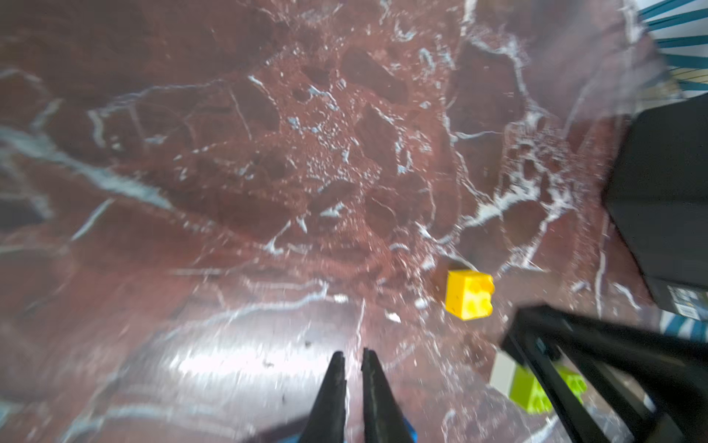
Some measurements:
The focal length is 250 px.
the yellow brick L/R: right
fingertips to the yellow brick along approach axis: 9.4 centimetres
